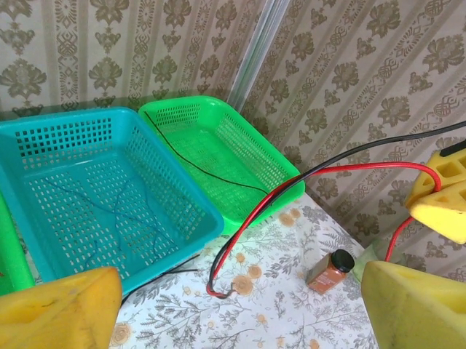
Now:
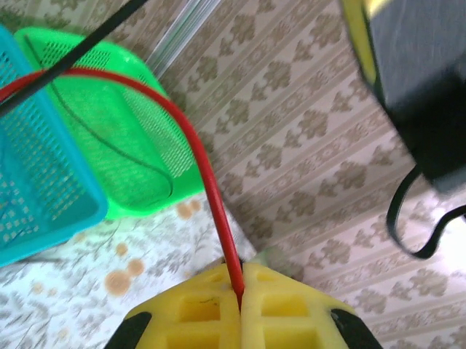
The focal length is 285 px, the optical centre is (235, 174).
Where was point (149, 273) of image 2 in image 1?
[267, 275]
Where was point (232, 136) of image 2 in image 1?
[316, 143]
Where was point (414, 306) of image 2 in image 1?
out of view
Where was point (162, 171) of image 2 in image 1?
[259, 189]
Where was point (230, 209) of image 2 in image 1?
[330, 212]
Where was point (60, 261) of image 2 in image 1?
[198, 270]
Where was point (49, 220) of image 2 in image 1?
[185, 240]
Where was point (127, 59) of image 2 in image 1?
[213, 104]
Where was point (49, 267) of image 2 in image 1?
[191, 275]
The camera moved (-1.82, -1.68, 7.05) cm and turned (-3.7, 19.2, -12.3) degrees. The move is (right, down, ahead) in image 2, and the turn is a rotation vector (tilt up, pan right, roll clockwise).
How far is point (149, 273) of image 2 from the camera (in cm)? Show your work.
In image 1: (267, 275)
Lens distortion: small
With the camera's turn undone = (267, 275) rotated by (3.7, -19.2, 12.3) degrees = (150, 252)
Parallax in y = 252 - 273 = -21 px
Pixels from centre = 252 - 174 = 78 px
Depth = (focal length * move down - pixels from centre * move ahead) / parallax = (285 * (-1.68) - 78 * 7.05) / (-21) = (-478.8 - 549.9) / (-21) = -1028.7 / (-21) = 49.0 cm
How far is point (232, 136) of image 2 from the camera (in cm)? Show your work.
In image 1: (316, 143)
Lens distortion: small
With the camera's turn undone = (316, 143) rotated by (3.7, -19.2, 12.3) degrees = (226, 133)
Parallax in x = 226 - 232 = -6 px, too small to triangulate
Depth by eye ≈ 74.8 cm
